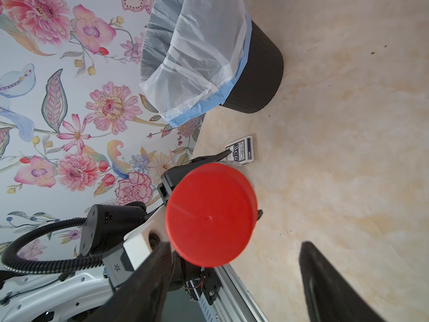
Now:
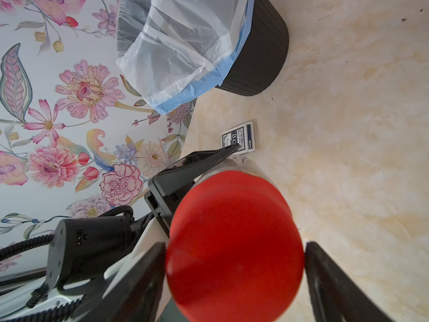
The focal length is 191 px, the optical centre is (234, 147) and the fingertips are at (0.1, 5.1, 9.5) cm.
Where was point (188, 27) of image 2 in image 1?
[198, 59]
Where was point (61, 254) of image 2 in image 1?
[93, 228]
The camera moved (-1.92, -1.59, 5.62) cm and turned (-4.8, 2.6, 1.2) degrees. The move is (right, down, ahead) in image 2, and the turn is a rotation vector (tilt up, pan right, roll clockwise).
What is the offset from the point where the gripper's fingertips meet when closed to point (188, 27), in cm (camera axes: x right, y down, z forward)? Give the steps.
Same point in image 1: (198, 59)
Lens distortion: small
Corrected for the turn = (198, 59) rotated by (4.8, -2.6, -1.2) degrees = (185, 39)
Shift in y = 39 - 27 = 12 px
Pixels from centre = 39 - 147 = -108 px
Depth = (focal length * move down - pixels from centre * move ahead) / shift = (191 * (-1.59) - (-108) * 5.62) / 12 = (-303.69 - (-606.96)) / 12 = 303.27 / 12 = 25.3 cm
Right of the camera ≈ -6.0 cm
Down from the camera ≈ -14.8 cm
From the fingertips = (right, down, depth) - fingertips = (-6.0, -14.8, 25.3) - (0.1, 5.1, 9.5) = (-6.1, -19.9, 15.8) cm
Between the fingers? no
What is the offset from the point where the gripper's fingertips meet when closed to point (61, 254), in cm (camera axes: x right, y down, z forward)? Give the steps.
Same point in image 1: (93, 228)
Lens distortion: small
Corrected for the turn = (93, 228) rotated by (4.8, -2.6, -1.2) degrees = (86, 215)
Shift in y = 215 - 254 = -39 px
Pixels from centre = 215 - 147 = 68 px
Depth = (focal length * move down - pixels from centre * move ahead) / shift = (191 * (-1.59) - 68 * 5.62) / (-39) = (-303.69 - 382.16) / (-39) = -685.85 / (-39) = 17.6 cm
Right of the camera ≈ -16.0 cm
Down from the camera ≈ 9.2 cm
From the fingertips = (right, down, depth) - fingertips = (-16.0, 9.2, 17.6) - (0.1, 5.1, 9.5) = (-16.1, 4.1, 8.1) cm
Between the fingers? no
